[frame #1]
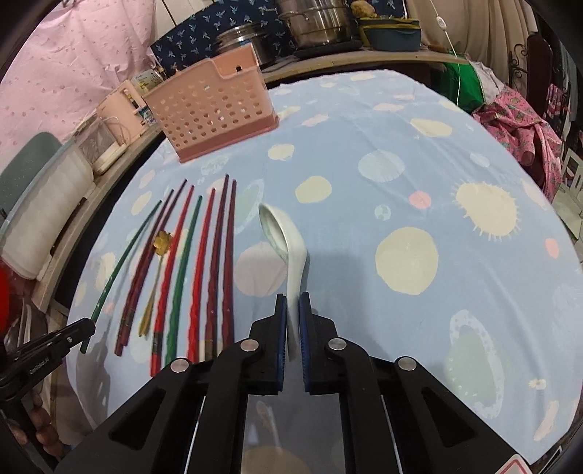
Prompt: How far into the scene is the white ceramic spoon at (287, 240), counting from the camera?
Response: 15.4 centimeters

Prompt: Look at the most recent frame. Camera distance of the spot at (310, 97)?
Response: 36.7 centimeters

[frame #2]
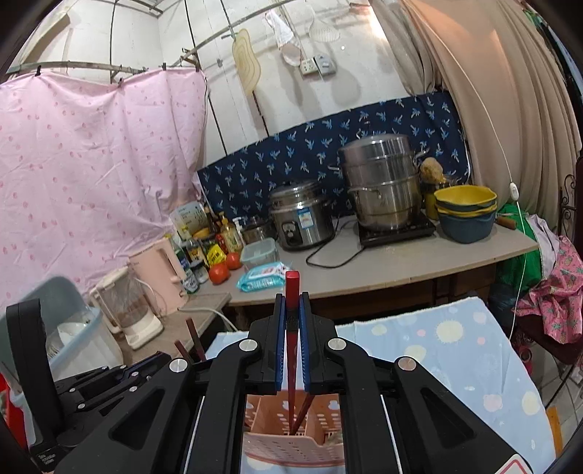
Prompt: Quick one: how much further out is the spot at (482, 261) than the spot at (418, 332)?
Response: 8.1 centimeters

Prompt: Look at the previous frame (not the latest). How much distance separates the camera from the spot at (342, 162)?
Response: 21.3 centimeters

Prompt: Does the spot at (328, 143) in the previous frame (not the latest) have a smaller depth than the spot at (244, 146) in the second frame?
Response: Yes

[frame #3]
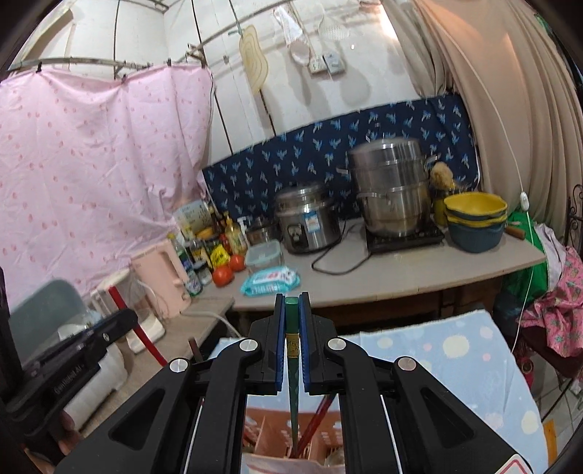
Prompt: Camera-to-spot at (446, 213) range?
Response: 61.3 centimeters

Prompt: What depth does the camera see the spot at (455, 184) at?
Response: 72.7 centimeters

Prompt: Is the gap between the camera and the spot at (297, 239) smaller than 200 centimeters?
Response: Yes

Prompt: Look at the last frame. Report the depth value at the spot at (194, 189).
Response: 116.3 centimeters

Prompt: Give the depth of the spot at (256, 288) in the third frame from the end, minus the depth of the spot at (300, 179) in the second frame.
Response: -95.0 centimeters

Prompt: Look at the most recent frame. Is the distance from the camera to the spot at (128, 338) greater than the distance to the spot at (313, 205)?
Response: No

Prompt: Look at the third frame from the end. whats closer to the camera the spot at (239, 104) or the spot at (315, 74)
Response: The spot at (239, 104)

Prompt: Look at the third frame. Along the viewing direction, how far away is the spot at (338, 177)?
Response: 103.3 centimeters

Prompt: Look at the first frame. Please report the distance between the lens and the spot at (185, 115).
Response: 27.8 centimeters

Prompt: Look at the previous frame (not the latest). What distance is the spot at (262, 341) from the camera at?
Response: 8.2 centimeters

